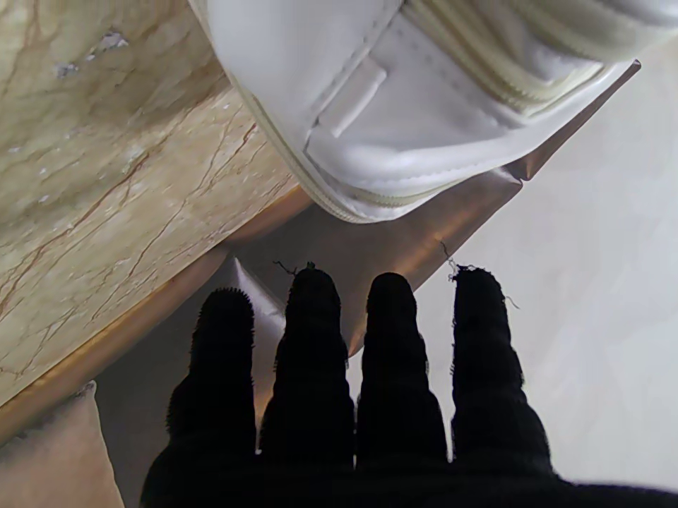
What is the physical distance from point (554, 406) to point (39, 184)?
57.1 cm

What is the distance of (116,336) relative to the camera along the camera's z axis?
48.0cm

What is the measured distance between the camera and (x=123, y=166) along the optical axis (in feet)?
0.77

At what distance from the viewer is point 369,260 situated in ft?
1.73

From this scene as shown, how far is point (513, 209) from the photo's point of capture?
0.57m

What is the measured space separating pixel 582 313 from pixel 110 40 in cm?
60.7

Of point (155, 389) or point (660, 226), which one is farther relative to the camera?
point (660, 226)

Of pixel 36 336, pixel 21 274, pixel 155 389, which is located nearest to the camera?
pixel 21 274

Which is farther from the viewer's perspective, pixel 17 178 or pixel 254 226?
pixel 254 226

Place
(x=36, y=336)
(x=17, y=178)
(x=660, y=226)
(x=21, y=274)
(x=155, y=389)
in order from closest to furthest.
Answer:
(x=17, y=178)
(x=21, y=274)
(x=36, y=336)
(x=155, y=389)
(x=660, y=226)

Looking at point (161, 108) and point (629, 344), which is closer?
point (161, 108)

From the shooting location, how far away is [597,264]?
557 millimetres

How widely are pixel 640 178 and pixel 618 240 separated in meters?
0.14

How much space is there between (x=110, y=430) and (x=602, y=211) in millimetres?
741

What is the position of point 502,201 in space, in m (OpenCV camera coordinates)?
(0.249, -0.080, 0.563)

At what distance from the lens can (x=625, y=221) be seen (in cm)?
58.3

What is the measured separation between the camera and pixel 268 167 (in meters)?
0.40

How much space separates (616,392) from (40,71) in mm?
664

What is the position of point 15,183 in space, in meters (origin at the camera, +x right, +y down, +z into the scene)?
(-0.147, -0.032, 0.190)

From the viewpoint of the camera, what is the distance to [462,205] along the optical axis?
0.56m

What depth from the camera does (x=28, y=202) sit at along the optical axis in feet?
0.68

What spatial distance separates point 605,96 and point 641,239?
27.3 centimetres

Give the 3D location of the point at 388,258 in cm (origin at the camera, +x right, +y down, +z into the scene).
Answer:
(7.1, 0.6, 53.0)
